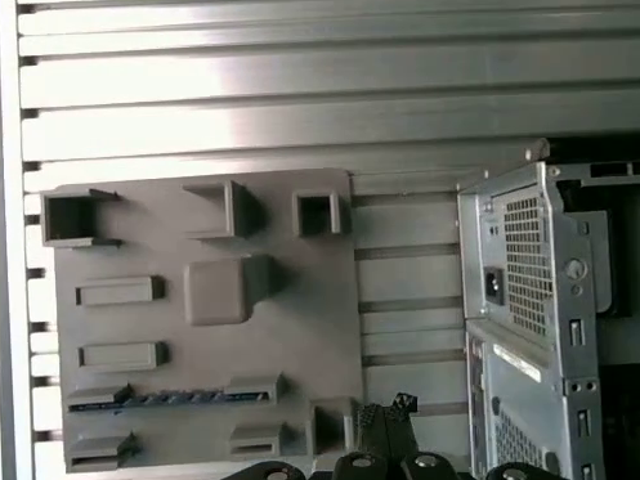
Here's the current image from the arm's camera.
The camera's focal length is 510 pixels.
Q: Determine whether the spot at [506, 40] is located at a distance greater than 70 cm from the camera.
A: no
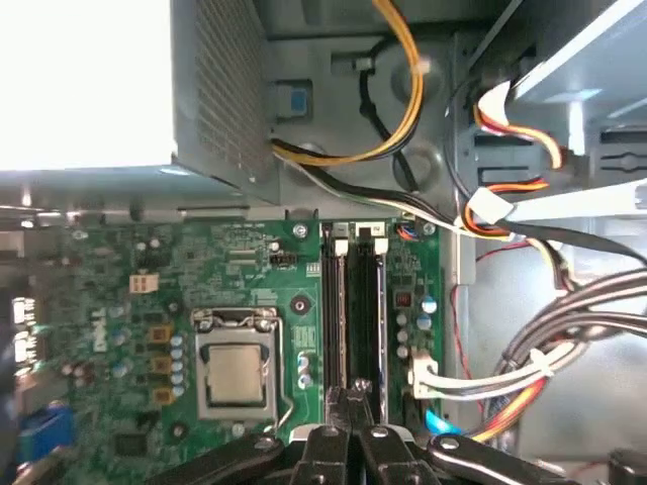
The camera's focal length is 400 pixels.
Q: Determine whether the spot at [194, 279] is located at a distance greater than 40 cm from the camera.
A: no
